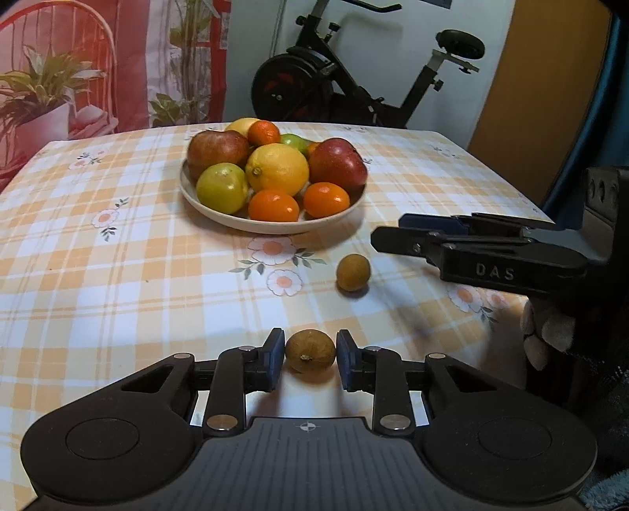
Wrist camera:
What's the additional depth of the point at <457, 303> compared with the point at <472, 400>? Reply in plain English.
Something like 169 millimeters.
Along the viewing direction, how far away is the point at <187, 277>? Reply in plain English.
It's roughly 211 millimeters from the lens.
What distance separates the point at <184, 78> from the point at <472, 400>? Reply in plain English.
About 993 millimeters apart.
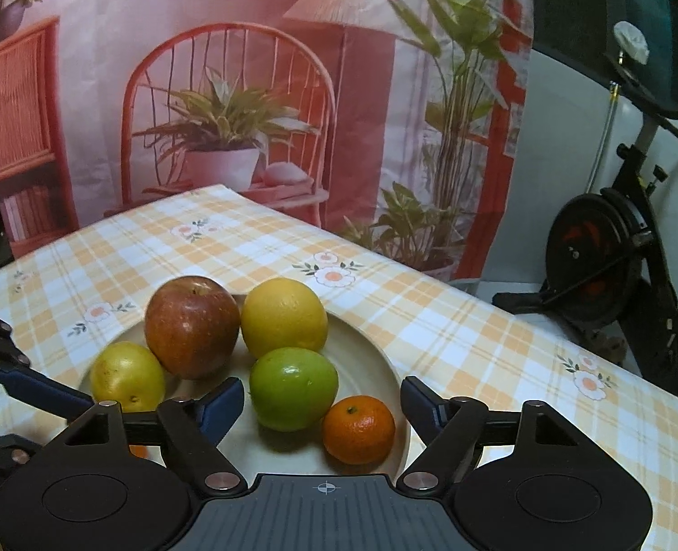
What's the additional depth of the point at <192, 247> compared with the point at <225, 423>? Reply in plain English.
Something like 255 millimeters.
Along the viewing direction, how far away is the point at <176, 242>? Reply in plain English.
It's roughly 373 millimeters from the lens.
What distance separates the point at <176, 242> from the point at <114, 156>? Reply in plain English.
About 327 millimeters apart.
